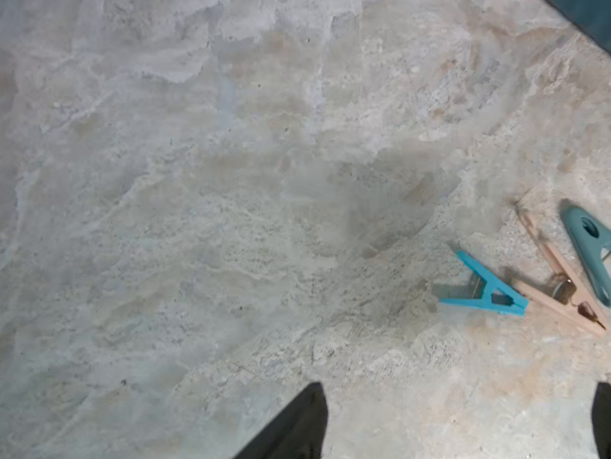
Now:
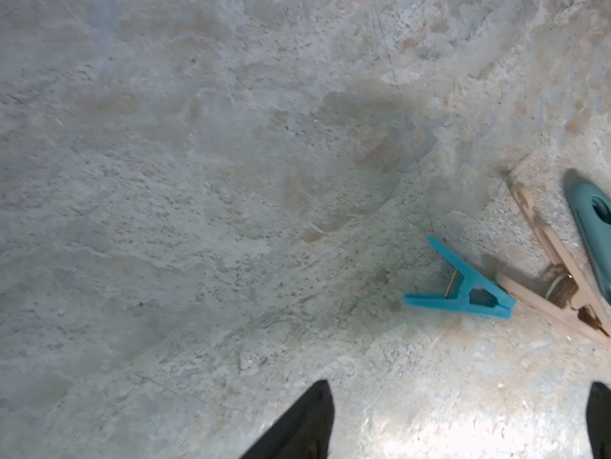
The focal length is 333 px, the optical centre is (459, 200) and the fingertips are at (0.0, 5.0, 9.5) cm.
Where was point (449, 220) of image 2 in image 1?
[472, 240]
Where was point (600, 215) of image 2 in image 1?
[589, 232]
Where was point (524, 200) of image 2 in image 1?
[529, 222]
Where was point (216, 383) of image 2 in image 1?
[294, 371]
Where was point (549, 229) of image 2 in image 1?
[551, 244]
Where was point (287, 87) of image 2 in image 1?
[352, 145]
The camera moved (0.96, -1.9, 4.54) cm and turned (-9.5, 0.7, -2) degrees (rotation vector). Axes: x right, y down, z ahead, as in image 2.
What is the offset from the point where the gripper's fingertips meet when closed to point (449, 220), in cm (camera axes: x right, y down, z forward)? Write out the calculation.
In image 1: (472, 240)
Lens distortion: small
Corrected for the turn = (472, 240) rotated by (9.5, -0.7, 2) degrees = (467, 185)
Disparity in y = 185 - 220 = -35 px
Pixels from centre = 185 - 200 = -15 px
Depth = (focal length × move down - pixels from centre × move ahead) / disparity = (333 × (-1.9) - (-15) × 4.54) / (-35) = (-632.7 - (-68.1)) / (-35) = -564.6 / (-35) = 16.1 cm
Right of the camera = (x - centre x) × depth / focal length = (449 - 459) × 16.1 / 333 = -0.5 cm
Down from the camera = (y - centre y) × depth / focal length = (220 - 200) × 16.1 / 333 = 1.0 cm
Offset = (right, down, depth) - fingertips = (-0.5, 1.0, 16.1) - (0.0, 5.0, 9.5) = (-0.5, -4.0, 6.6) cm
Between the fingers? no
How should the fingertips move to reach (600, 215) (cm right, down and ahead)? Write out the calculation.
In image 1: (589, 232)
Lens distortion: small
Corrected for the turn = (589, 232) rotated by (9.5, -0.7, 2) degrees = (584, 181)
Disparity in y = 181 - 215 = -34 px
Pixels from centre = 181 - 200 = -19 px
Depth = (focal length × move down - pixels from centre × move ahead) / disparity = (333 × (-1.9) - (-19) × 4.54) / (-34) = (-632.7 - (-86.26)) / (-34) = -546.44 / (-34) = 16.1 cm
Right of the camera = (x - centre x) × depth / focal length = (600 - 459) × 16.1 / 333 = 6.8 cm
Down from the camera = (y - centre y) × depth / focal length = (215 - 200) × 16.1 / 333 = 0.7 cm
Offset = (right, down, depth) - fingertips = (6.8, 0.7, 16.1) - (0.0, 5.0, 9.5) = (6.8, -4.3, 6.6) cm
Between the fingers? no
